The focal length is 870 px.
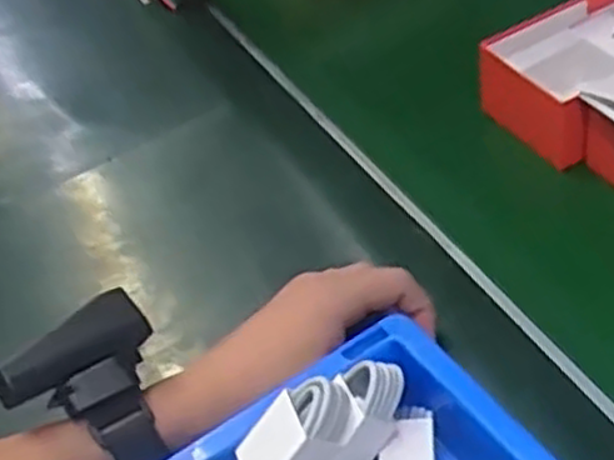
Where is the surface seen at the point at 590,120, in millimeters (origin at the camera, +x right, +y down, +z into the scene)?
(177, -68, 536)

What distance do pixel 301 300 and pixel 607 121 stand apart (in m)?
0.224

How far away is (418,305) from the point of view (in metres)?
0.458

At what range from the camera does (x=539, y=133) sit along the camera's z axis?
556 mm

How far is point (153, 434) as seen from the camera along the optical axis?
41.5 centimetres

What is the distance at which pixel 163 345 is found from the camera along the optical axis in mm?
512

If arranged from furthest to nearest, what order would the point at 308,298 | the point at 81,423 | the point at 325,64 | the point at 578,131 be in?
the point at 325,64 > the point at 578,131 > the point at 308,298 > the point at 81,423

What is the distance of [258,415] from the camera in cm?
37.8

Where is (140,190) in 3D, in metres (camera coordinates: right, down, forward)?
(-0.110, -0.025, 0.618)

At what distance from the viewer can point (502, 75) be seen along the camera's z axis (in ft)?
1.886

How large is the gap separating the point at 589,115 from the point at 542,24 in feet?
0.317

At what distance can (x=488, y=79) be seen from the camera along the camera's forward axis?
58.3 cm

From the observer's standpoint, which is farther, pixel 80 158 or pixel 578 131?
pixel 80 158

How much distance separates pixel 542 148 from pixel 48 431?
0.339 m

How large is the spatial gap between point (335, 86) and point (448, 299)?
408 millimetres

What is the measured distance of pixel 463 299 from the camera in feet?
1.640

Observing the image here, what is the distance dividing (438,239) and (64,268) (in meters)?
0.252

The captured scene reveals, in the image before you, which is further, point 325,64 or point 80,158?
point 325,64

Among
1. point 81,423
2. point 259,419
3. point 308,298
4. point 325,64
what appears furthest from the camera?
point 325,64

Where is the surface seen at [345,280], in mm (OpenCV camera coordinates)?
(21, 27, 466)

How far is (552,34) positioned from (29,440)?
424 mm

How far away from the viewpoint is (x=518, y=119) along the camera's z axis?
1.873 feet
